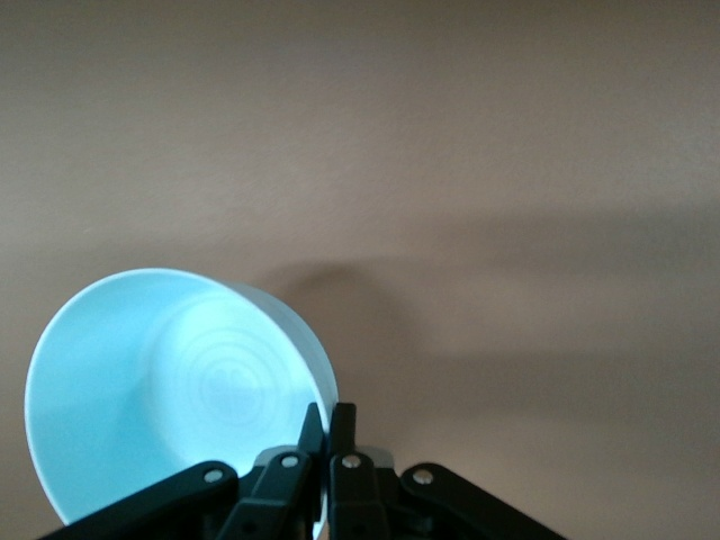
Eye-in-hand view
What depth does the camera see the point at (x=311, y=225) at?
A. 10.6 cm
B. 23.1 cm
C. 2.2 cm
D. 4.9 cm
B
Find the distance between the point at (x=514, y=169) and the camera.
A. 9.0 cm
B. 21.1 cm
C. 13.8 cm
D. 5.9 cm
B
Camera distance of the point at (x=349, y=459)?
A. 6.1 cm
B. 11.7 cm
B
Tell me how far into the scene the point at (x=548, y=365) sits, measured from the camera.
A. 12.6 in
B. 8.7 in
B
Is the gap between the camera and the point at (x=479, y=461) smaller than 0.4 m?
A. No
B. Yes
B
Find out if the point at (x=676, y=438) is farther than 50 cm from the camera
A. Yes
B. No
B
